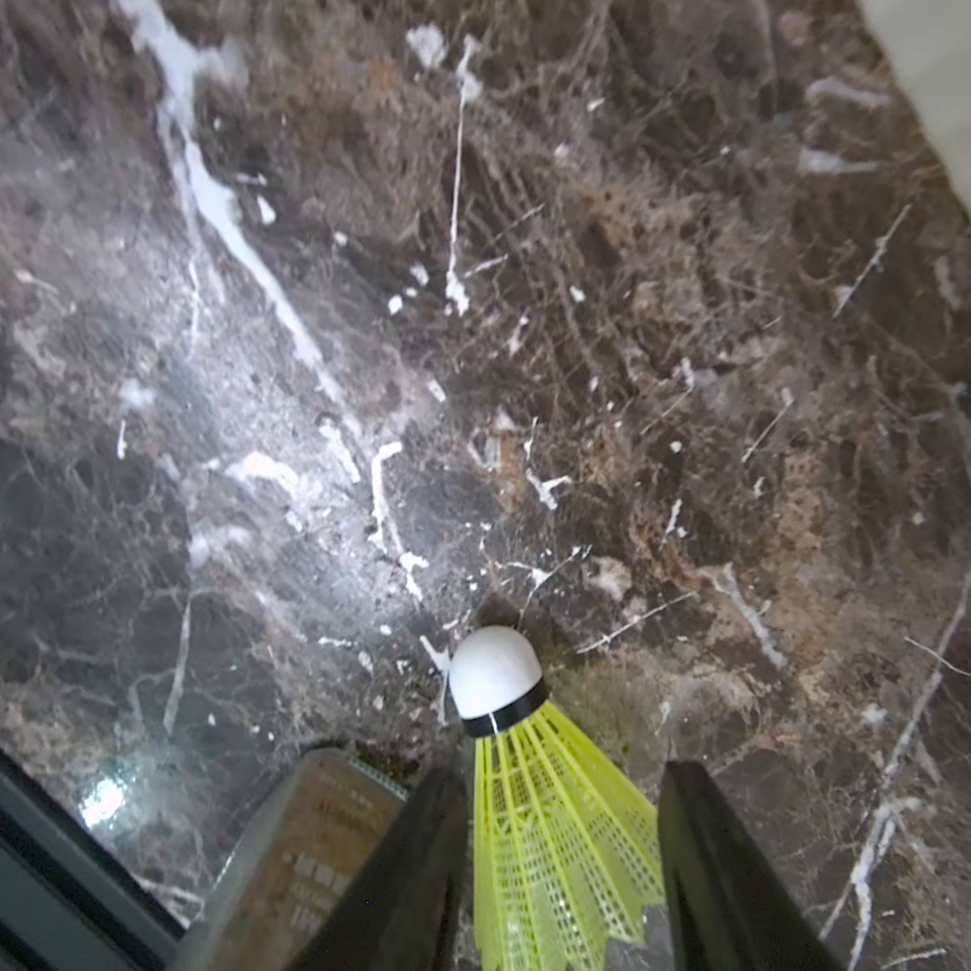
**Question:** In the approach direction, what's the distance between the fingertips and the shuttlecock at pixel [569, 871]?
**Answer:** 0.020 m

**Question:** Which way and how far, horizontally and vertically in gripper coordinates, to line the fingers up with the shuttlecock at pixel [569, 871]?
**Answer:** right by 0.001 m; down by 0.057 m

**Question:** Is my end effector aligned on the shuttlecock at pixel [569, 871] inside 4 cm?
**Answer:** no

